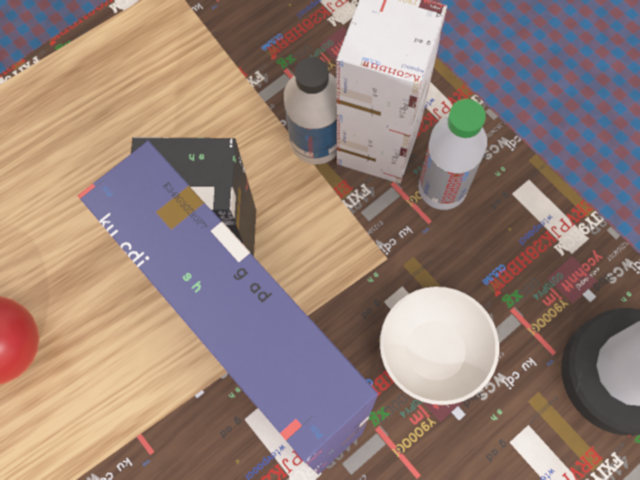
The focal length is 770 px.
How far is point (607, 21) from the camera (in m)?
1.55
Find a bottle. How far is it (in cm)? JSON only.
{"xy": [453, 155], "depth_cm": 67.2}
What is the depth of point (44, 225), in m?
0.79
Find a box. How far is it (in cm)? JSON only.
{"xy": [233, 306], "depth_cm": 43.9}
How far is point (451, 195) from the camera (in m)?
0.75
